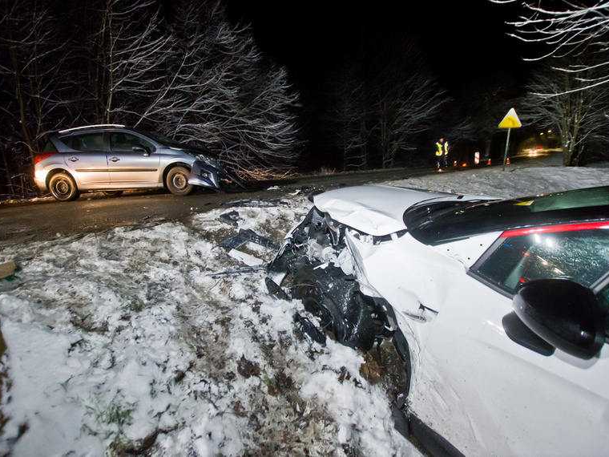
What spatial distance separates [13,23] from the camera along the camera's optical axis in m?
8.45

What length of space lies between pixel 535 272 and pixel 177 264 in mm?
3385

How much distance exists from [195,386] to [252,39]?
1464cm

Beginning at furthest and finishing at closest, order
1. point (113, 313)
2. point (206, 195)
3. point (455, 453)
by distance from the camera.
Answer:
point (206, 195) > point (113, 313) > point (455, 453)

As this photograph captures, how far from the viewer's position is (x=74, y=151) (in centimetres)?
639

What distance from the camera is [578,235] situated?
4.69ft

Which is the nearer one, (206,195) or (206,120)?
(206,195)

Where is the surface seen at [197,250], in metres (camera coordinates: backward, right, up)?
(-3.86, -1.42, -0.29)

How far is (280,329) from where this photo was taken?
2685 mm

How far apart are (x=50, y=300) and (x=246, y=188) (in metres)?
5.21

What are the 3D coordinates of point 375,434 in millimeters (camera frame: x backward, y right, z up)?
(-1951, 461, -1347)

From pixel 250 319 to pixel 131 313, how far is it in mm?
1038

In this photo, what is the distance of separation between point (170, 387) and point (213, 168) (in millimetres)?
5392

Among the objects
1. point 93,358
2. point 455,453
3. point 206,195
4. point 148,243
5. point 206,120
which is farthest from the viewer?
point 206,120

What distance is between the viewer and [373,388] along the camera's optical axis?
7.38 ft

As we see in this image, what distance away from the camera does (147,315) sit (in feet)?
8.44

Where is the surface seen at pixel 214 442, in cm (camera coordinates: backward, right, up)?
(-177, -55, -130)

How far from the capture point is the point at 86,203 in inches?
248

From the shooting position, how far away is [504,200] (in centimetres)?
234

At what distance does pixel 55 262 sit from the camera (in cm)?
321

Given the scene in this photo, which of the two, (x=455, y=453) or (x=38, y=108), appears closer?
(x=455, y=453)

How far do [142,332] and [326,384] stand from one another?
154cm

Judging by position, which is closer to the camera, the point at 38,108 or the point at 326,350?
the point at 326,350
